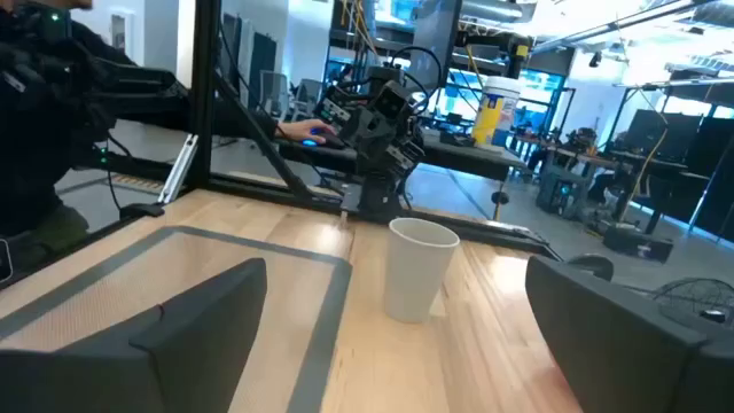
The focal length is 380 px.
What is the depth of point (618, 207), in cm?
394.9
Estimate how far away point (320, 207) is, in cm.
75.6
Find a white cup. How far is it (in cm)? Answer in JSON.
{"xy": [421, 246], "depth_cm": 39.6}
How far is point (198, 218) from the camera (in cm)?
61.4
